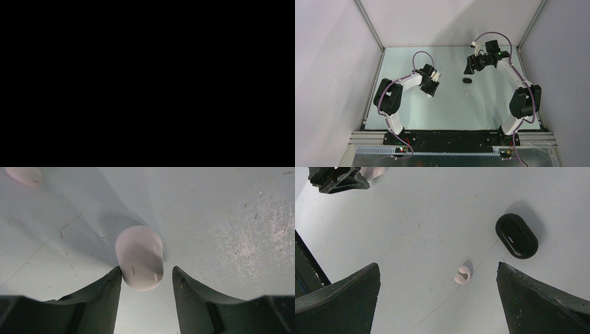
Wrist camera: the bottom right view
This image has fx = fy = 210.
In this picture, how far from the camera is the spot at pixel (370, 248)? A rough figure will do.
40 cm.
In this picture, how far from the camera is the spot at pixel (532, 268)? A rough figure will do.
30 cm.
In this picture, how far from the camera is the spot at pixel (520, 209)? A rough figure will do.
30 cm.
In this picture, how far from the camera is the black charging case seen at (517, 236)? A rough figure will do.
28 cm.
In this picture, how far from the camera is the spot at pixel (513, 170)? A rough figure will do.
29 cm.
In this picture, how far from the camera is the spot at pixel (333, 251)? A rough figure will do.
44 cm.
